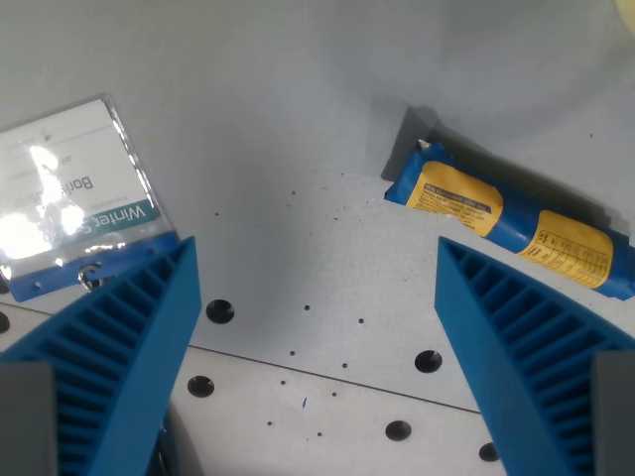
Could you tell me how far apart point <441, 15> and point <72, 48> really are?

Roughly 19.0 cm in a straight line.

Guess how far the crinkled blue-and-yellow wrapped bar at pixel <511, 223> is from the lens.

Its depth is about 32.2 cm.

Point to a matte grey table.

<299, 149>

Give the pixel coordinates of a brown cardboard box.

I'd need a view that shows the brown cardboard box, and this one doesn't.

